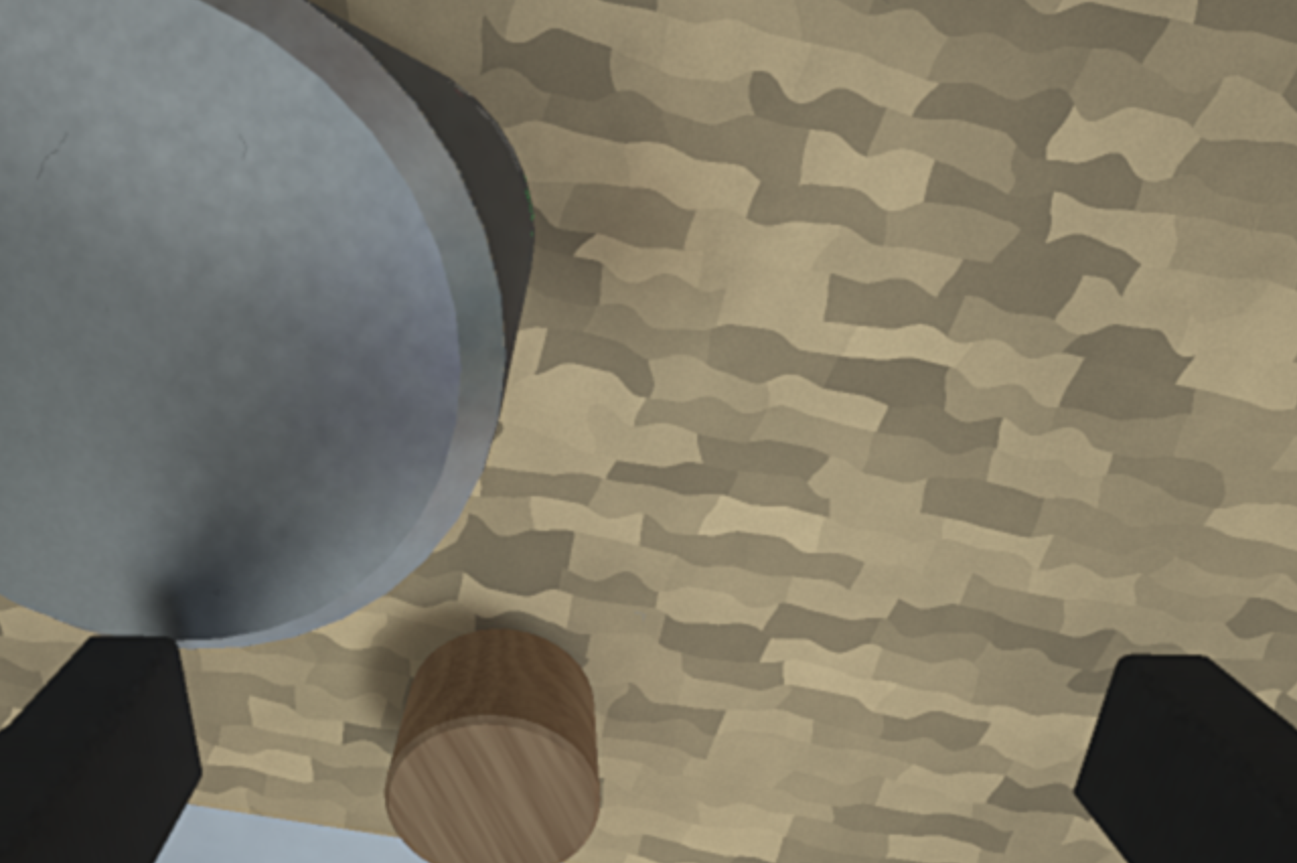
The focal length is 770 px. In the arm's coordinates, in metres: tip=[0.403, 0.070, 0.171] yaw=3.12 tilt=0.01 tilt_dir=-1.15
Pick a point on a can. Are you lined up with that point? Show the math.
Can: pixel (146, 284)
Where the gripper would land: (594, 390)
Offset right in the picture ≈ -0.048 m
Offset up in the picture ≈ 0.045 m
Picture right, in the arm's axes = (cos(yaw), sin(yaw)) = (cos(3.12), sin(3.12)) = (-1.000, 0.022)
Picture up, in the arm's axes = (-sin(yaw), cos(yaw)) = (-0.022, -1.000)
Move = offset right * picture right + offset up * picture up = -0.048 * (-1.000, 0.022) + 0.045 * (-0.022, -1.000) = (0.047, -0.046) m
Target = tip + move = (0.403, 0.070) + (0.047, -0.046) = (0.450, 0.024) m
Length of the move = sqrt(0.047^2 + (-0.046)^2) = 0.066 m
Lined up (within 0.02 m)? 0.066 >= 0.02, so no
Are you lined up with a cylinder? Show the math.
Cylinder: pixel (495, 758)
Where the gripper would land: (594, 390)
Offset right in the picture ≈ -0.022 m
Offset up in the picture ≈ -0.081 m
Picture right, in the arm's axes = (cos(yaw), sin(yaw)) = (cos(3.12), sin(3.12)) = (-1.000, 0.022)
Picture up, in the arm's axes = (-sin(yaw), cos(yaw)) = (-0.022, -1.000)
Move = offset right * picture right + offset up * picture up = -0.022 * (-1.000, 0.022) + (-0.081) * (-0.022, -1.000) = (0.024, 0.081) m
Target = tip + move = (0.403, 0.070) + (0.024, 0.081) = (0.427, 0.151) m
Length of the move = sqrt(0.024^2 + 0.081^2) = 0.084 m
Lined up (within 0.02 m)? 0.084 >= 0.02, so no
